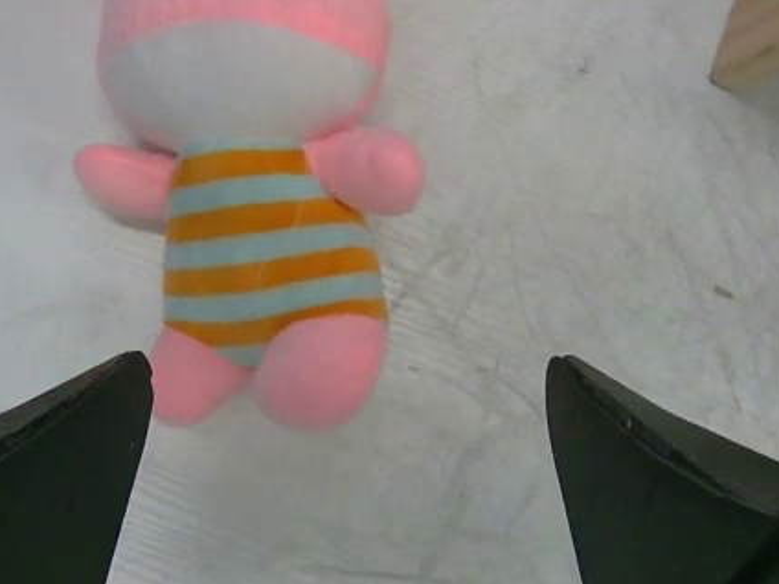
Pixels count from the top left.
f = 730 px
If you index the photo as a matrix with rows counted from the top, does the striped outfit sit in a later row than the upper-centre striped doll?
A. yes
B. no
A
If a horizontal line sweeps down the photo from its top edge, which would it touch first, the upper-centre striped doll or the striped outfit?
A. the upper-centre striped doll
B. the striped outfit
A
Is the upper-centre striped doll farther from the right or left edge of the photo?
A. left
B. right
B
